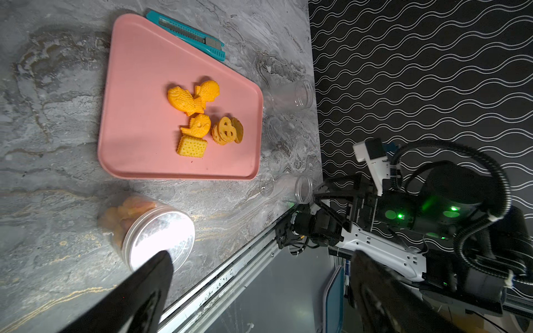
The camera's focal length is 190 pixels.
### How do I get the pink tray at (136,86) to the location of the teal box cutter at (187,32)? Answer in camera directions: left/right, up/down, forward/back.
Right: 5 cm, up: 11 cm, forward: 5 cm

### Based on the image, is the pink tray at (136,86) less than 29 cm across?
Yes

